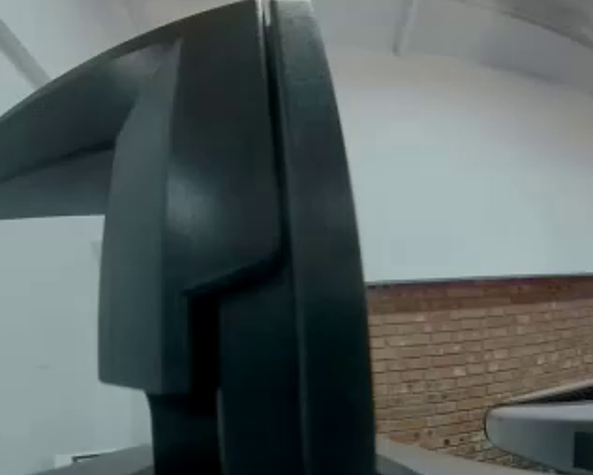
The camera's distance to point (509, 188) comes out to 1.5m.
Relative to the camera, point (363, 94) is deeper than point (451, 374) by 0.5m.
Point (406, 192) lies at roughly 1.5m from the camera.
As the crow flies, point (396, 353) to point (363, 94) is 1.5m.
Seen from the camera, point (421, 327) lies at a depth of 1.3m.
The z-distance from the camera to point (96, 447) is 0.8m.
Point (96, 447) and point (406, 192) sit about 2.0m from each other.
